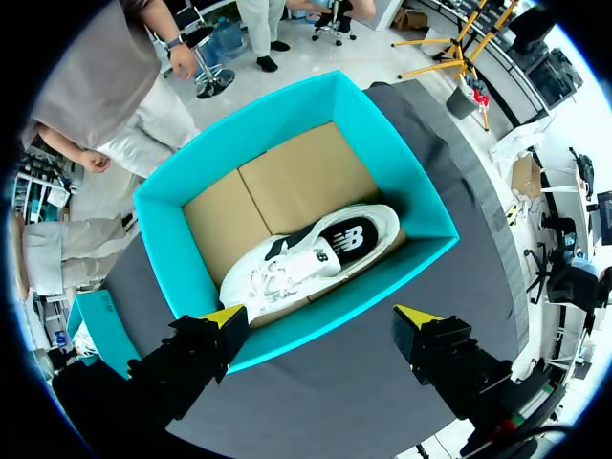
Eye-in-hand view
width of the shoe at pixel column 288, row 268 in scene (centimetres):
9
